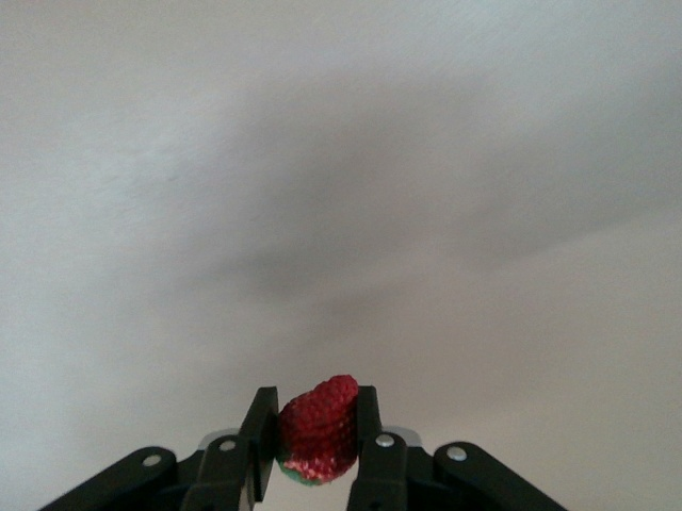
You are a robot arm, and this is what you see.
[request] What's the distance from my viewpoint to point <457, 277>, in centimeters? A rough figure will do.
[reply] 26 centimeters
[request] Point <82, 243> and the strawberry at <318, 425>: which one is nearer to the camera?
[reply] The strawberry at <318, 425>
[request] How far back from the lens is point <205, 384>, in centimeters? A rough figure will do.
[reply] 33 centimeters
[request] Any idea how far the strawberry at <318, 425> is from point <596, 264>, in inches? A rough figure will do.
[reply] 8 inches
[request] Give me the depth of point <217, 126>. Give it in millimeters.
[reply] 237 millimeters
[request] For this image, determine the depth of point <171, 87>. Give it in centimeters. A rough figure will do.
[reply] 23 centimeters
